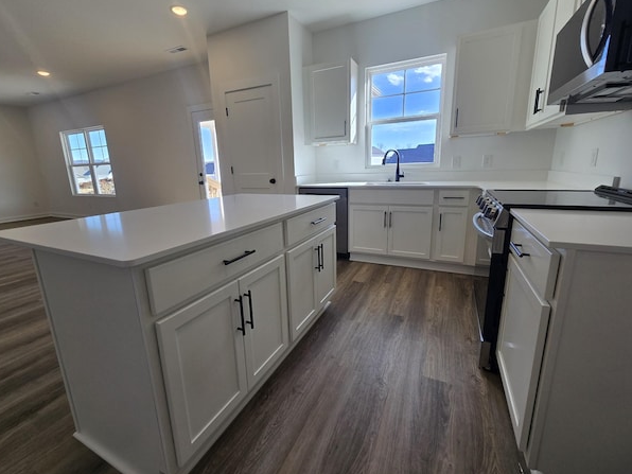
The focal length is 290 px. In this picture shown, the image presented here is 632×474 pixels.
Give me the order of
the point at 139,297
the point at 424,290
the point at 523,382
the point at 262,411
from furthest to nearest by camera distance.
the point at 424,290 > the point at 262,411 > the point at 523,382 > the point at 139,297

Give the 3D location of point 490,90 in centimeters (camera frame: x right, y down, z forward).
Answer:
(161, -136, 264)

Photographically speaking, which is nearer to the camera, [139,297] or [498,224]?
[139,297]

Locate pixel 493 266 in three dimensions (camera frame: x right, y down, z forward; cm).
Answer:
(92, 15, 151)

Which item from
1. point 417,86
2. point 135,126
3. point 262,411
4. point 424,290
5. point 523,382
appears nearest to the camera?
point 523,382

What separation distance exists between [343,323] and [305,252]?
69 cm

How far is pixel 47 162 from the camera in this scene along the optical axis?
6787mm

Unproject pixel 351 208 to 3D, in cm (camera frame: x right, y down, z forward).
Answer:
(39, -32, 319)

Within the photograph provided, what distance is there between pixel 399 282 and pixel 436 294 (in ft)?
1.19

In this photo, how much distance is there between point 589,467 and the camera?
93 centimetres

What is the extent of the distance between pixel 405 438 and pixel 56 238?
157cm

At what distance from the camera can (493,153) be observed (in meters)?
3.05

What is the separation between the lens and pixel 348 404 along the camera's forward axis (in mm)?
1400

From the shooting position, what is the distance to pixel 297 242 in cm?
163

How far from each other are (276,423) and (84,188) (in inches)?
298

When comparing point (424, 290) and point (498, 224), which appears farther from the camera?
point (424, 290)

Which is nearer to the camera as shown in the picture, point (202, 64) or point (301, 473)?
point (301, 473)

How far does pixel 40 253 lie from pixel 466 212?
2964 millimetres

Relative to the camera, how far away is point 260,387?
1.48m

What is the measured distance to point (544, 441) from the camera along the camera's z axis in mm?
950

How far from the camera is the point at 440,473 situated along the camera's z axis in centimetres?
109

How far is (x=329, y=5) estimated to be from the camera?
2.94 metres

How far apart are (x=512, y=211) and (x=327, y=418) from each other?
127 centimetres
